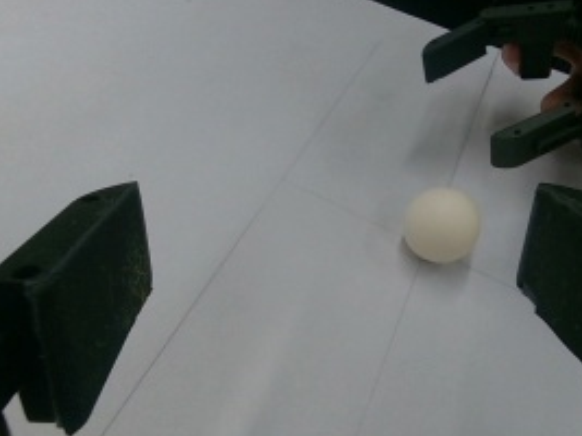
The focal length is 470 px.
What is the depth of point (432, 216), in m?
0.240
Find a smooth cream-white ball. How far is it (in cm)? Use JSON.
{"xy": [441, 219], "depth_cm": 23.8}
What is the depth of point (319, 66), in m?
0.358
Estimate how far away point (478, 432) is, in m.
0.210
